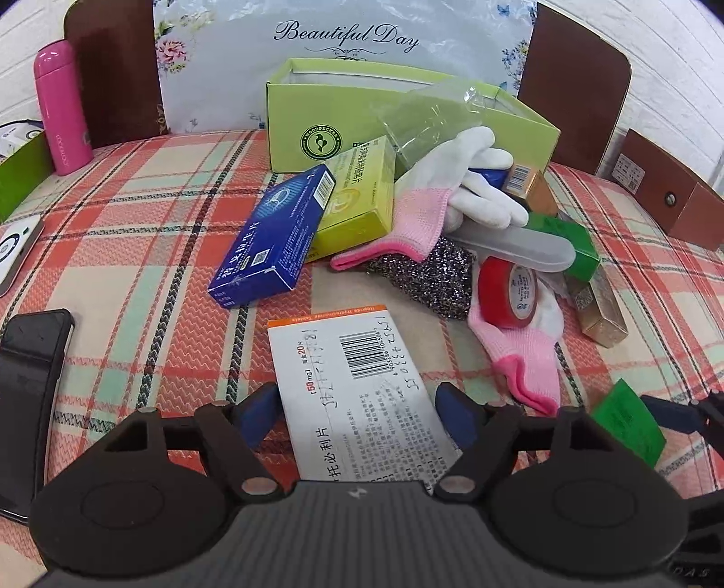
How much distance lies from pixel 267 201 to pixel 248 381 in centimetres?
12.7

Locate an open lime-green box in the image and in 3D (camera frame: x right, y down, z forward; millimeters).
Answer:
[316,113], at (-34, -160, 245)

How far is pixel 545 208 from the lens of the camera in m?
0.253

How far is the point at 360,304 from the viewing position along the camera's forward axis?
0.205m

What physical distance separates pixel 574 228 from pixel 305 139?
0.762ft

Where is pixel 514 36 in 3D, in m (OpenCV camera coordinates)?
(0.206, -0.352, 0.296)

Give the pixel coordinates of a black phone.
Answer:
(27,385)

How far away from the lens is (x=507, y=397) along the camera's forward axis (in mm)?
171

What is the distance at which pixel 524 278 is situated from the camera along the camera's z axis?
19.1cm

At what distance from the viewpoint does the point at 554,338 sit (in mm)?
196

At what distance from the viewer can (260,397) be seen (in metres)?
0.122

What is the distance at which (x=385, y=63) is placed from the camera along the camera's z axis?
0.334 m

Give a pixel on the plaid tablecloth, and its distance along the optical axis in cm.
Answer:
(135, 253), 21.1 cm

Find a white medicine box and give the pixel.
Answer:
(353,385)

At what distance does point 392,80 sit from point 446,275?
307 millimetres

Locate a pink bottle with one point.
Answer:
[61, 108]

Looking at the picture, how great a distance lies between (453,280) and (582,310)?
0.373 feet

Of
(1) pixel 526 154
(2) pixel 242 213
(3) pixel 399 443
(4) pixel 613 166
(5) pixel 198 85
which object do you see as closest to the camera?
(3) pixel 399 443

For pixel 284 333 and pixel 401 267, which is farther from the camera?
pixel 401 267

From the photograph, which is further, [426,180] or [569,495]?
[426,180]

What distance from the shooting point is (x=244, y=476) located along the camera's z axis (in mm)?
63

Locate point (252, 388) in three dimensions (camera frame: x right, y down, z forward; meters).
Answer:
(-0.053, 0.042, 0.162)
